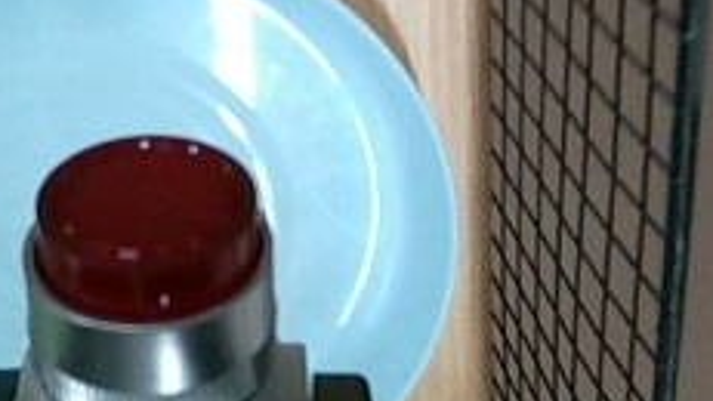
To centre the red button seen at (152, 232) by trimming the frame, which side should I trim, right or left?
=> right
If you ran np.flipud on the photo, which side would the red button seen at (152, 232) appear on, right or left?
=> left
